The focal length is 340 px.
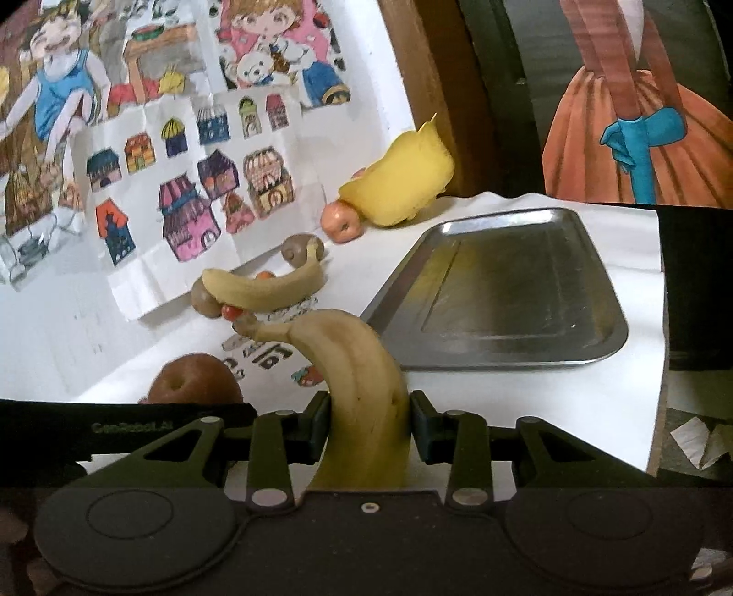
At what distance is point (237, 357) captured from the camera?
0.31 metres

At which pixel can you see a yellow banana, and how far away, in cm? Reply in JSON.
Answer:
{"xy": [362, 390], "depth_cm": 12.4}

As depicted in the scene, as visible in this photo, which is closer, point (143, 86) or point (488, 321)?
point (488, 321)

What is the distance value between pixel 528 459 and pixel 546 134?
84.0 cm

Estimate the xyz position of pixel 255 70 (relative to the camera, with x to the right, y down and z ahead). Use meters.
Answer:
(-0.178, -0.387, 0.416)

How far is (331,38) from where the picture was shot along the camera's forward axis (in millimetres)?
497

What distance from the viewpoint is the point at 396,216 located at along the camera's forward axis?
19.83 inches

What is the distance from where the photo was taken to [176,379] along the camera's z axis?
0.608 feet

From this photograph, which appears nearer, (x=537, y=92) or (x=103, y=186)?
(x=103, y=186)

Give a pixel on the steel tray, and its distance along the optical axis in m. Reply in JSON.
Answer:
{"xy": [504, 298], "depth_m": 0.273}

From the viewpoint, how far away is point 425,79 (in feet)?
1.76

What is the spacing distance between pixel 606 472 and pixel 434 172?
476mm

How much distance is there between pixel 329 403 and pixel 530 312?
0.615 feet

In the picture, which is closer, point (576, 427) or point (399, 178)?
point (576, 427)

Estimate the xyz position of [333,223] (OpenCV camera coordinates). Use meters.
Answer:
(-0.055, -0.142, 0.515)

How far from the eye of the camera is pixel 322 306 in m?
0.36

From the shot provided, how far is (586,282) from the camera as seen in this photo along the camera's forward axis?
0.794 feet

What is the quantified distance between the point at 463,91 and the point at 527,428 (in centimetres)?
73.6

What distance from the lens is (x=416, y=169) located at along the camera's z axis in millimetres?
451
